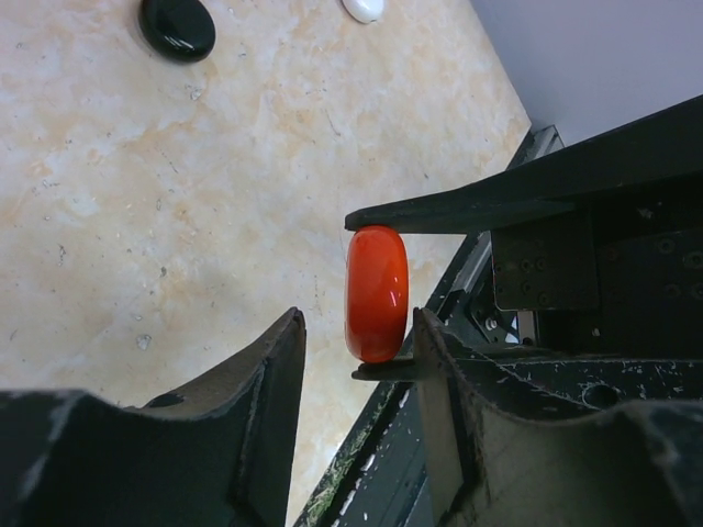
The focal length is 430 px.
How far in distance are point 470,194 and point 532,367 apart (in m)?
0.060

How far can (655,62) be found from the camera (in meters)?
0.561

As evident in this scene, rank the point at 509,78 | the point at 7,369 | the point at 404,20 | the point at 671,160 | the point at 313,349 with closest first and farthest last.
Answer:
the point at 671,160 → the point at 7,369 → the point at 313,349 → the point at 404,20 → the point at 509,78

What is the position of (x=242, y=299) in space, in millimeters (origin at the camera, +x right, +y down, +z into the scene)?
(-80, 24, 297)

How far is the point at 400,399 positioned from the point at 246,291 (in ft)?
0.570

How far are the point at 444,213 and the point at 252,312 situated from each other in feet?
0.622

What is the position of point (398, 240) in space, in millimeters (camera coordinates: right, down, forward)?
(14, -8, 146)

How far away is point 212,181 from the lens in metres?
0.296

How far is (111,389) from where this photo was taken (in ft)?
0.780

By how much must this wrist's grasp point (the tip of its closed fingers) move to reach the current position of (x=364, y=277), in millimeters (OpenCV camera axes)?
(1, -15, -12)

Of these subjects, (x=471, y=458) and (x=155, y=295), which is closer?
(x=471, y=458)

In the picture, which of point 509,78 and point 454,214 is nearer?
point 454,214

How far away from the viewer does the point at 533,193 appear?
0.142 metres

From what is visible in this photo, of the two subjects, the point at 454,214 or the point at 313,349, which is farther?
the point at 313,349

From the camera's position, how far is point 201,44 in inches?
11.29

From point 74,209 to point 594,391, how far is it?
0.873 feet

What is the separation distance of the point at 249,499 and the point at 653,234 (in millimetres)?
157

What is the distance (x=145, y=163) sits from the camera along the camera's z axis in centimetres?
26.8

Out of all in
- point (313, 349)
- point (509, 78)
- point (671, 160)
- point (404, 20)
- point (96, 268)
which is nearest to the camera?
point (671, 160)

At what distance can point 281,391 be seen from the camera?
0.097 m

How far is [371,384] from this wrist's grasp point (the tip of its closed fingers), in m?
0.229

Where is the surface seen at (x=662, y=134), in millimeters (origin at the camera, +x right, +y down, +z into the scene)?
(91, -39, 126)

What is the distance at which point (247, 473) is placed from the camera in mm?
67

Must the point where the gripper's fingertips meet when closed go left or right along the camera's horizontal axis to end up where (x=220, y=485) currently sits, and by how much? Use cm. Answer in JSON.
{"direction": "left", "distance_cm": 2.0}

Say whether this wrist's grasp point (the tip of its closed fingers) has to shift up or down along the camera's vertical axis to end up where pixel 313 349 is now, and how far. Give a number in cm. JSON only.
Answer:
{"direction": "down", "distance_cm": 4.7}

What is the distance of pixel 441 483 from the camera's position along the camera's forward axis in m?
0.088

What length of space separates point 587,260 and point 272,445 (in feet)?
0.435
